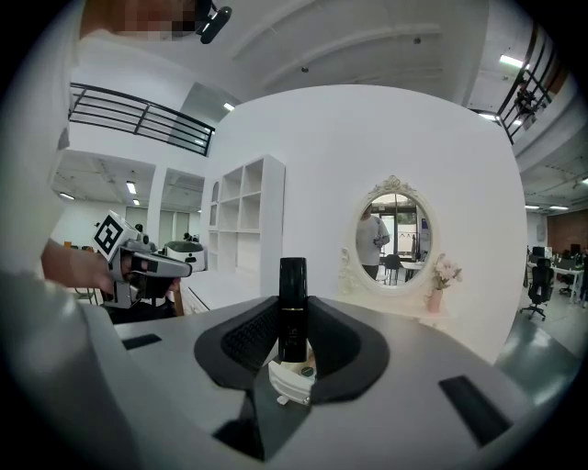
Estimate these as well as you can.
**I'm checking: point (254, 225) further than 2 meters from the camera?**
no

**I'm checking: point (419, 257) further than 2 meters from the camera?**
no

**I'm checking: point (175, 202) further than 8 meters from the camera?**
no

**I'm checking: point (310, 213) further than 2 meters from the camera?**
no

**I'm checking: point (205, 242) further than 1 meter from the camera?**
yes

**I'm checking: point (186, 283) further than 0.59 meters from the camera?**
yes

